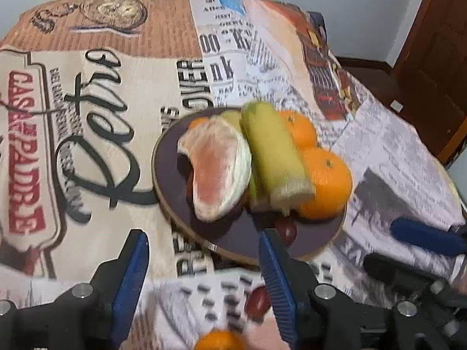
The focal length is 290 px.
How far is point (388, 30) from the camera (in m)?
1.660
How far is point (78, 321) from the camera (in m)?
0.061
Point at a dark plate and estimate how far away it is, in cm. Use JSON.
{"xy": [234, 238], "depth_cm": 22.8}
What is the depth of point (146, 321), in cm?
18.0
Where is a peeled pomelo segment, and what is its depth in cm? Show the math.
Position in the image: (218, 154)
Opposite edges: (193, 174), (250, 159)
Size in the image = √((250 − 193)² + (174 − 159)²) = 59 px
Actual size ≈ 4.2 cm
Depth = focal length × actual size ÷ size in the image = 290 × 4.2 ÷ 59 = 20.6 cm
